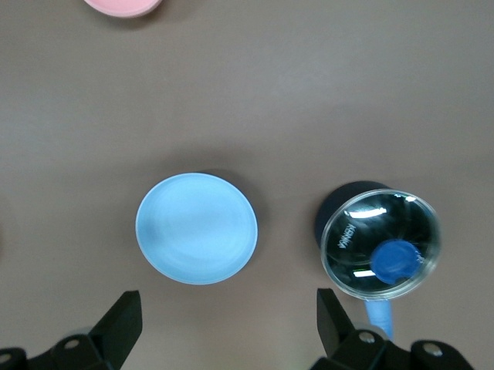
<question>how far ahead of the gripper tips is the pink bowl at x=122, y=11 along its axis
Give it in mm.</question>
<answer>295 millimeters</answer>
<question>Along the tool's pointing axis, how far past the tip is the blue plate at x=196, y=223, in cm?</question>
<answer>34.3 centimeters</answer>
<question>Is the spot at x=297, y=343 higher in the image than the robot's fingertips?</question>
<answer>No</answer>
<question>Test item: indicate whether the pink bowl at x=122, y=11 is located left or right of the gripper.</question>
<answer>Left</answer>
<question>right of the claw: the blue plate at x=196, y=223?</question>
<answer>No</answer>
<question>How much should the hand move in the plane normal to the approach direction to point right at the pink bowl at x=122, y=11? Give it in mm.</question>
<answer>Left 167 millimeters and up 277 millimeters</answer>
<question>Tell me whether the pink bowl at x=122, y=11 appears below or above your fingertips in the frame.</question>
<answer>Above</answer>
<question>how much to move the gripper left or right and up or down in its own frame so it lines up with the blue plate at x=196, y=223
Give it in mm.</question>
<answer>Left 75 millimeters and down 44 millimeters</answer>
